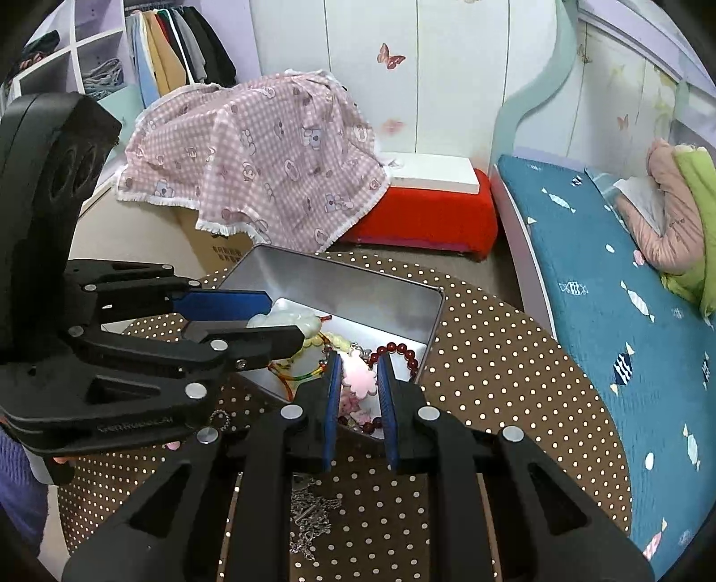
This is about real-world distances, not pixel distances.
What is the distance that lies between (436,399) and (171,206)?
1081mm

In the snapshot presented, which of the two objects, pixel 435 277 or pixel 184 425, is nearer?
pixel 184 425

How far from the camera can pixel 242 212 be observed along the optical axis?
0.679 meters

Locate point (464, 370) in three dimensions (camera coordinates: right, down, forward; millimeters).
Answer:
(80, 59, 191)

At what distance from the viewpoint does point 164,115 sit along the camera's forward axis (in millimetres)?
663

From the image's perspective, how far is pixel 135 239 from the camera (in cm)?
70.4

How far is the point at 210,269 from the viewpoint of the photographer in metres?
1.075

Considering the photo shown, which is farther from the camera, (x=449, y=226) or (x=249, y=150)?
(x=449, y=226)

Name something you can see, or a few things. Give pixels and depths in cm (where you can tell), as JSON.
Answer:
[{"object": "dark red bead bracelet", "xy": [403, 349]}, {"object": "pink flower charm", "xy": [358, 381]}, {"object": "pale green jade pendant", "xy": [278, 319]}, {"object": "open silver tin", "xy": [358, 287], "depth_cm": 18.7}]

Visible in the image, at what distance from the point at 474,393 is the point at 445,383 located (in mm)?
23

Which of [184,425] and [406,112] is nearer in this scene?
[184,425]

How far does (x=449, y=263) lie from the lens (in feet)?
4.072

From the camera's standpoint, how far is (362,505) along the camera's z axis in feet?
0.443

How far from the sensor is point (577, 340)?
1.543ft

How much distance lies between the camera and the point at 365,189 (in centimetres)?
105.9

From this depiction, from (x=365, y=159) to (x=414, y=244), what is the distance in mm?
437

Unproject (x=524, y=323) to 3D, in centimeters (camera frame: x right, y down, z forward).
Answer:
(14.6, 2.8, 20.9)

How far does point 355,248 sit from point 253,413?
120.2cm
